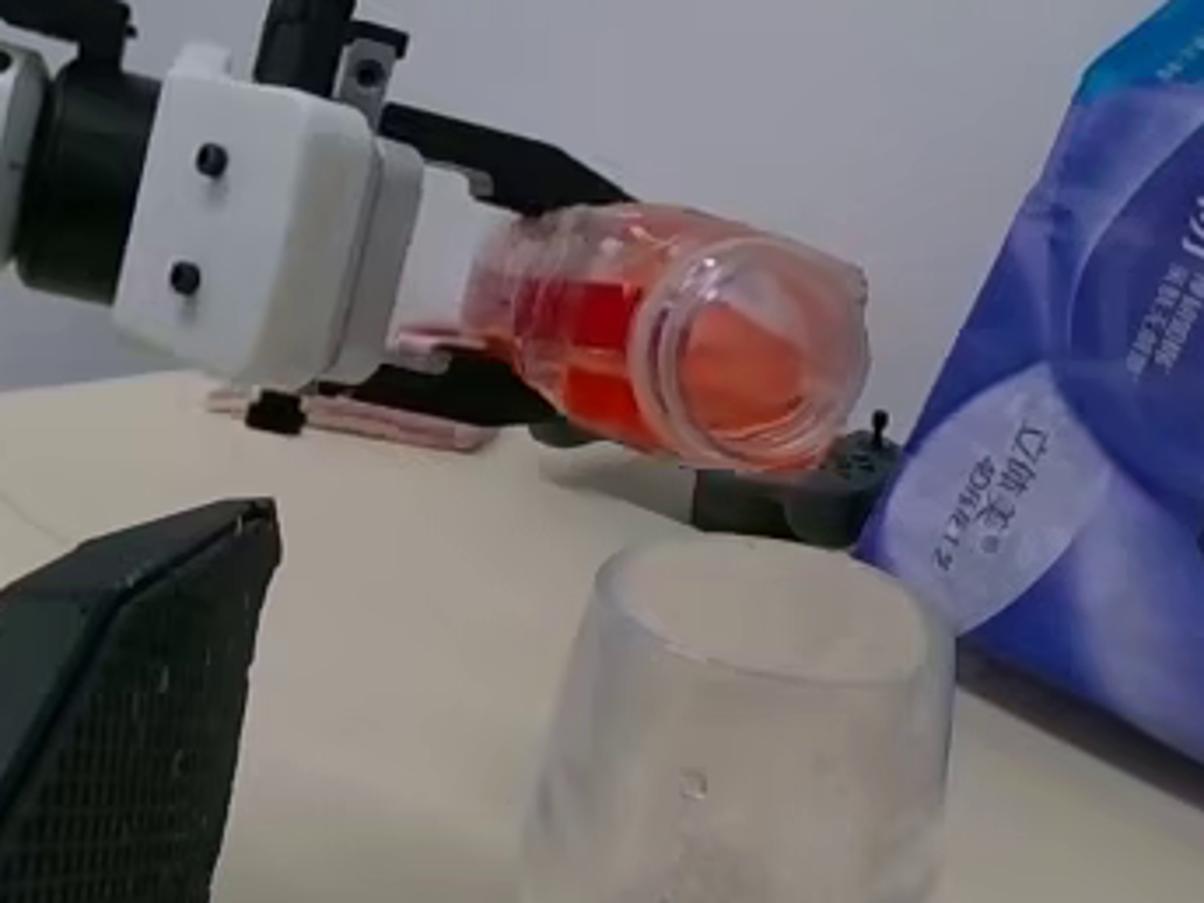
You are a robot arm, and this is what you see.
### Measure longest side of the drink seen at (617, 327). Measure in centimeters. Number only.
8.5

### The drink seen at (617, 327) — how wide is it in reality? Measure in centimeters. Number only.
4.8

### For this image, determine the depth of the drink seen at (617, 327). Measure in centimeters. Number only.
25.6

